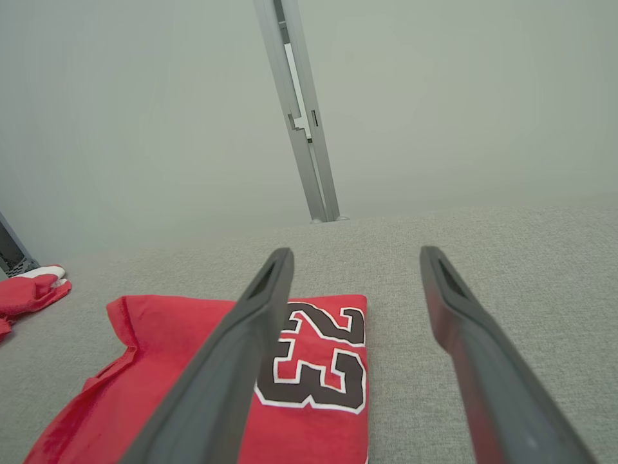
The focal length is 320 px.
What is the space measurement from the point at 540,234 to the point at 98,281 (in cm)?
58.5

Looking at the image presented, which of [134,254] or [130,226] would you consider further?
[130,226]

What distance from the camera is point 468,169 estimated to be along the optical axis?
27.15 inches

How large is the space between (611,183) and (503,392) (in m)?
0.865

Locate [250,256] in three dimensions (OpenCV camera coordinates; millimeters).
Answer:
(-77, 33, 442)

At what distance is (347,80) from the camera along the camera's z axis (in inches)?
26.09

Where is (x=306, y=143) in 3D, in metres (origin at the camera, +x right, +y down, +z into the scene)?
(-0.004, -0.207, 0.751)

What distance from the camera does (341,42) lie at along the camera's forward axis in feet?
2.078

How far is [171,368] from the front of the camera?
0.248 m

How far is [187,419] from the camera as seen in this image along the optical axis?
59 millimetres

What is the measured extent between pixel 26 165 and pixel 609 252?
4.235 feet

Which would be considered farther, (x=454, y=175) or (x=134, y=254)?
(x=454, y=175)

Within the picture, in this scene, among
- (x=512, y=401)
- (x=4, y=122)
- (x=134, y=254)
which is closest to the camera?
(x=512, y=401)

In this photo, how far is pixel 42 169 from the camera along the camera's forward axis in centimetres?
94.3

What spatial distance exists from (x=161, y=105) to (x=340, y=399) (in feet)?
2.615

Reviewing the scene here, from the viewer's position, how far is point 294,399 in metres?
0.199

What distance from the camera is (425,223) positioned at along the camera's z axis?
41.8cm

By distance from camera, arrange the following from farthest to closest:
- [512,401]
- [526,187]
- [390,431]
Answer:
[526,187] → [390,431] → [512,401]

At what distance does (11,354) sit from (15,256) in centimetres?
97.8

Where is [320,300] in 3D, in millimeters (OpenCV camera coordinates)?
(10, 59, 275)

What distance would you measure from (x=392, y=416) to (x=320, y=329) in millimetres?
74

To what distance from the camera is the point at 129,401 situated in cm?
22.1

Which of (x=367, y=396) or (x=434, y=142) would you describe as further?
(x=434, y=142)
